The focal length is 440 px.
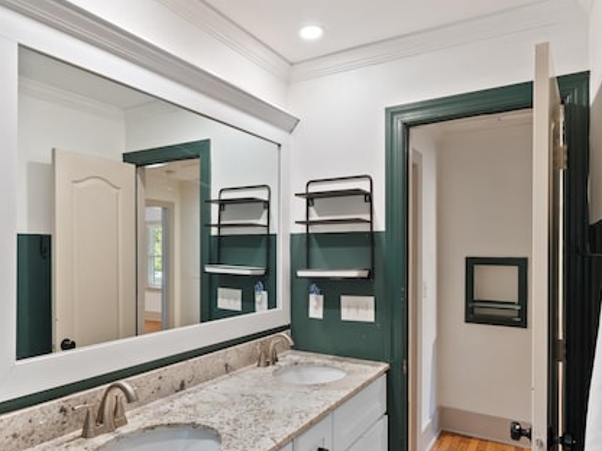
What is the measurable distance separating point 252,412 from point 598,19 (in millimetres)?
1795

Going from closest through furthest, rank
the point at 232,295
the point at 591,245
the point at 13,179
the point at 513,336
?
the point at 13,179 → the point at 591,245 → the point at 232,295 → the point at 513,336

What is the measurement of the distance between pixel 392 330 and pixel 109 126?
1.56 metres

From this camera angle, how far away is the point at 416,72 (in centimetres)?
223

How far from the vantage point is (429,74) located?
2.20 metres

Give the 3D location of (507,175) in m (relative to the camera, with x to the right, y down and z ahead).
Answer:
(1.54, -0.37, 3.47)

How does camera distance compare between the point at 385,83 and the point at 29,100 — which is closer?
the point at 29,100

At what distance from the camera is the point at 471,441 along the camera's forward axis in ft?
11.2

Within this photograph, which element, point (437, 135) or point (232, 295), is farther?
point (437, 135)

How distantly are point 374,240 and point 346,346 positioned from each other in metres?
0.57

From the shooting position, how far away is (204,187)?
2.04 m

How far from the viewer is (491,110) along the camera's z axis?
82.0 inches

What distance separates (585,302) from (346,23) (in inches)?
60.2

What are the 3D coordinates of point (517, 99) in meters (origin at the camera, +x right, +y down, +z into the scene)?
(0.93, -0.54, 2.02)

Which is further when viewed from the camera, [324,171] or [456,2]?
[324,171]

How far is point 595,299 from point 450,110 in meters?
1.00

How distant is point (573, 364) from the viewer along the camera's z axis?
175 centimetres

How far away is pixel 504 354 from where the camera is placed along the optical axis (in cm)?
339

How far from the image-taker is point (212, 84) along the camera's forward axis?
6.32ft

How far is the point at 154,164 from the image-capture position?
1.75 metres

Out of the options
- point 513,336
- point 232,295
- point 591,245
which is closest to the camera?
point 591,245

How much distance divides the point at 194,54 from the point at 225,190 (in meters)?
0.62

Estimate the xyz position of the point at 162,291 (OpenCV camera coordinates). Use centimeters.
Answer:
(-56, 27, 175)
